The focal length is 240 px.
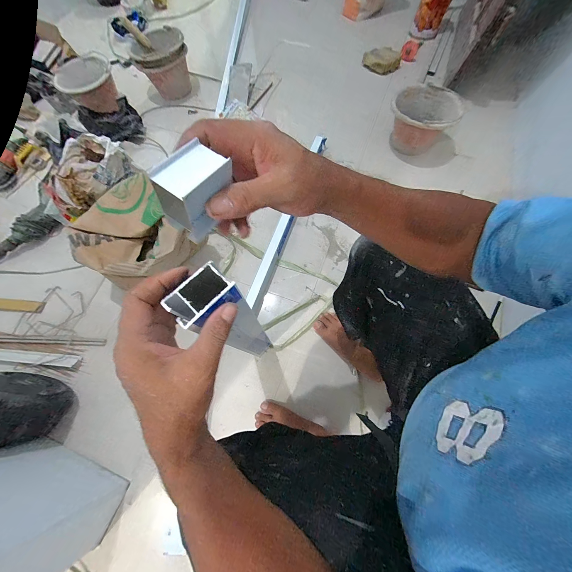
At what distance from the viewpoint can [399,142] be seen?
103.3cm

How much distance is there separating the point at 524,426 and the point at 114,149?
1105 millimetres

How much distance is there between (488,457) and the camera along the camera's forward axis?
19.3 centimetres

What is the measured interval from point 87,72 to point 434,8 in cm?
165.9

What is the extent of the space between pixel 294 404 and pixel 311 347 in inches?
6.92

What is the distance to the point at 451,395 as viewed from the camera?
28.9cm

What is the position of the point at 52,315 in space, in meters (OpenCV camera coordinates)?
(-0.797, 0.101, 0.827)

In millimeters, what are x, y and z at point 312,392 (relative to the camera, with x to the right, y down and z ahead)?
(78, 315, 718)

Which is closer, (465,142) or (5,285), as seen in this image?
(5,285)

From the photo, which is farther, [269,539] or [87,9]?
[87,9]

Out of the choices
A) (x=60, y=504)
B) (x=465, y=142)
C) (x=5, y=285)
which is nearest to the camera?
(x=60, y=504)

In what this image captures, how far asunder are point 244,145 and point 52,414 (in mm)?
873

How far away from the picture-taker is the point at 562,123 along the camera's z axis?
88.8cm

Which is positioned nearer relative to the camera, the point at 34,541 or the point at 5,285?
the point at 34,541

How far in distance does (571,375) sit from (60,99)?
1818mm

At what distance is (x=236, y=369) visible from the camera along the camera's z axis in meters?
0.747

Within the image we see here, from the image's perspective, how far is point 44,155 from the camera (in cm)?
109.2

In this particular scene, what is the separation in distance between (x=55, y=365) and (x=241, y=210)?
938 millimetres

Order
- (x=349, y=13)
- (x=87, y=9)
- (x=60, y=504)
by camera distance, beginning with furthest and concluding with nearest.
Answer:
(x=87, y=9) → (x=349, y=13) → (x=60, y=504)

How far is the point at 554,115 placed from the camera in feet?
2.912

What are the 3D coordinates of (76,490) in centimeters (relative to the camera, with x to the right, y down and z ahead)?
(-51.3, 50.1, 59.2)

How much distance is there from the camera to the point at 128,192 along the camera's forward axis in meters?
0.691

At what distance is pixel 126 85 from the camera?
125.0cm
